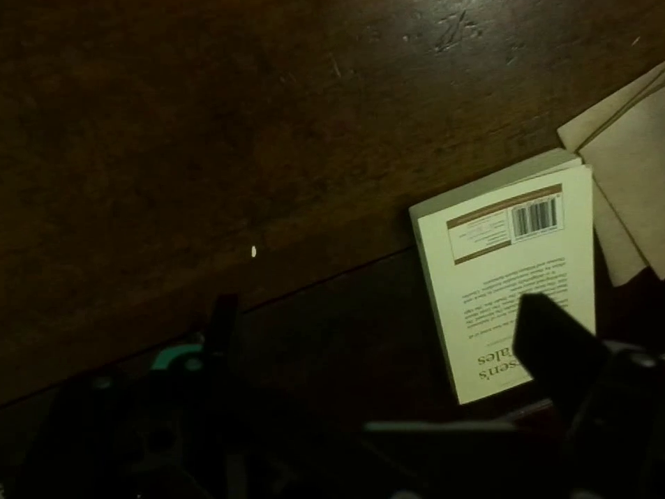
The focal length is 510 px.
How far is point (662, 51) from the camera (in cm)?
37.8
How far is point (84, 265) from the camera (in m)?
0.38
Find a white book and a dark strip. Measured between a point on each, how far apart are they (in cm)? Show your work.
White book: at (507, 276), depth ~ 40.1 cm
Dark strip: at (346, 329), depth ~ 43.2 cm
Gap in the image plane ~ 13.1 cm
Depth gap = 43.2 - 40.1 = 3.1 cm
Straight-line distance = sqrt(gap in the image plane**2 + depth gap**2) = sqrt(13.1**2 + 3.1**2) = 13.5 cm
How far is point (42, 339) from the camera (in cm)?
39.5
